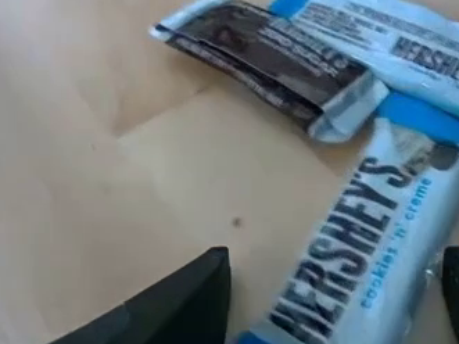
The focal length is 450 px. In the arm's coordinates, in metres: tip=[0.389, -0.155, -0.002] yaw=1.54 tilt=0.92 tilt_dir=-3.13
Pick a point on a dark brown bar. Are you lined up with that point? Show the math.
Dark brown bar: pixel (265, 52)
Where the gripper would land if lowered straight down: (339, 265)
Error right in the image ≈ -0.019 m
Error up in the image ≈ 0.062 m
Image right, in the arm's axes = (cos(yaw), sin(yaw)) = (cos(1.54), sin(1.54)) = (0.031, 1.000)
Image up, in the arm's axes = (-sin(yaw), cos(yaw)) = (-1.000, 0.031)
Move = error right * image right + error up * image up = -0.019 * (0.031, 1.000) + 0.062 * (-1.000, 0.031) = (-0.063, -0.017) m
Target = tip + move = (0.389, -0.155) + (-0.063, -0.017) = (0.326, -0.172) m
Distance to move = sqrt((-0.063)^2 + (-0.017)^2) = 0.065 m
Lined up (within 0.02 m)? 0.065 >= 0.02, so no
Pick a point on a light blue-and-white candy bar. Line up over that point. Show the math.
Light blue-and-white candy bar: pixel (368, 247)
Where the gripper would land if lowered straight down: (339, 265)
Error right in the image ≈ 0.007 m
Error up in the image ≈ 0.001 m
Image right, in the arm's axes = (cos(yaw), sin(yaw)) = (cos(1.54), sin(1.54)) = (0.031, 1.000)
Image up, in the arm's axes = (-sin(yaw), cos(yaw)) = (-1.000, 0.031)
Move = error right * image right + error up * image up = 0.007 * (0.031, 1.000) + 0.001 * (-1.000, 0.031) = (-0.001, 0.007) m
Target = tip + move = (0.389, -0.155) + (-0.001, 0.007) = (0.388, -0.148) m
Distance to move = sqrt((-0.001)^2 + 0.007^2) = 0.007 m
Already lined up (within 0.02 m)? 0.007 < 0.02, so yes
